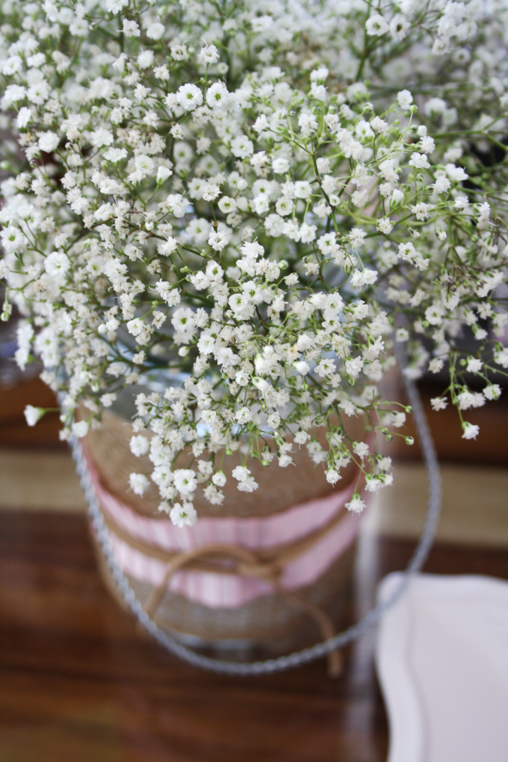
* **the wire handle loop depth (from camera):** 27.8 centimeters
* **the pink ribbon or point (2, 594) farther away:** point (2, 594)
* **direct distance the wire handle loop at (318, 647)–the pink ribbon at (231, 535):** 5.6 centimeters
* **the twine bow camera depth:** 26.3 centimeters
